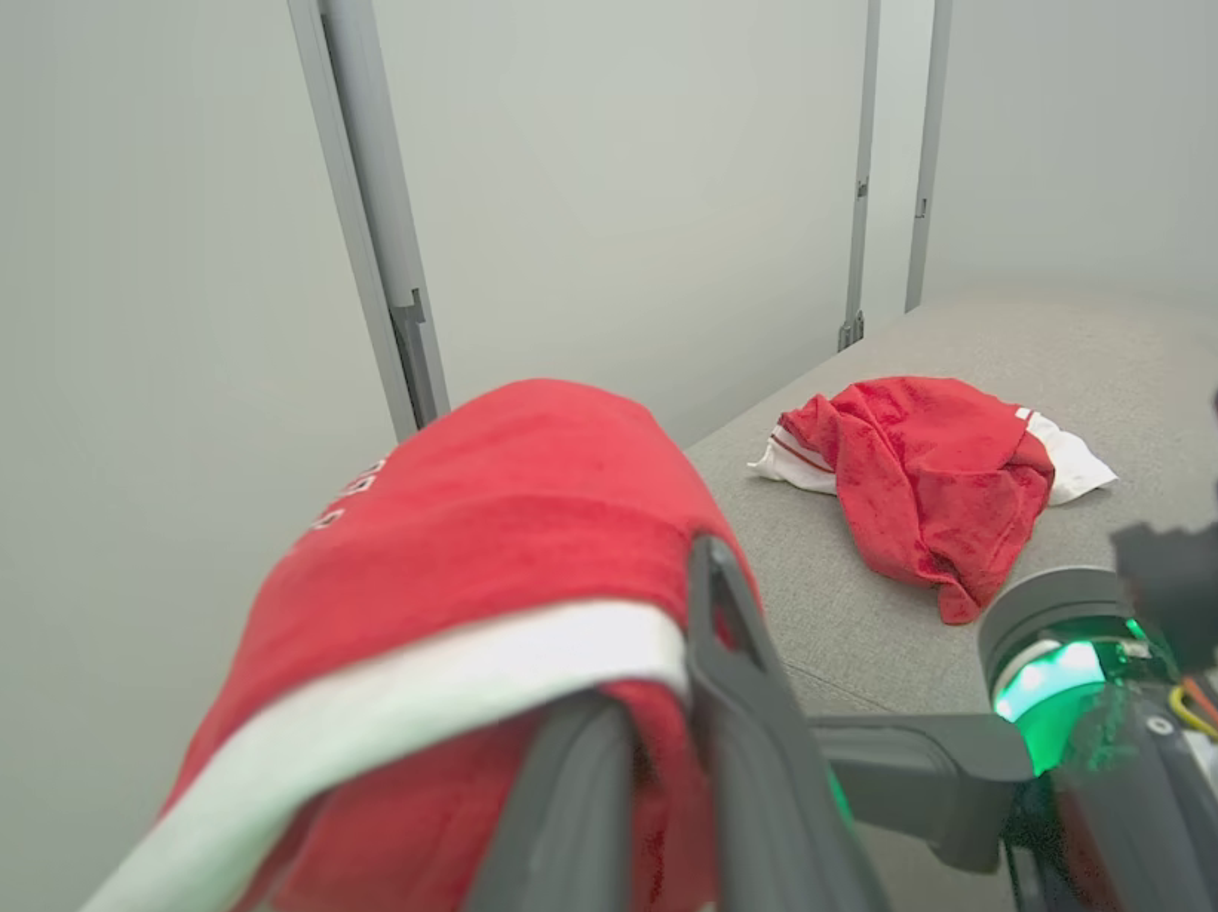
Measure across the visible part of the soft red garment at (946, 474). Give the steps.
True size ≈ 13.4 cm
Edge pixels: (852, 533), (1026, 425)
Size in the image = √((1026 − 852)² + (533 − 425)²) = 205 px
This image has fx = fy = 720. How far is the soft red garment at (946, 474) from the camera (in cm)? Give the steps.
Distance = focal length × true size ÷ size in the image = 720 × 13.4 ÷ 205 = 47.1 cm
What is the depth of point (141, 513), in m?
0.562
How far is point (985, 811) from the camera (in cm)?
12.0
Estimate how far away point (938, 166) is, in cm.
141.2
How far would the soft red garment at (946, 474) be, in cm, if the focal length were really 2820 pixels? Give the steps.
Distance = focal length × true size ÷ size in the image = 2820 × 13.4 ÷ 205 = 184.3 cm
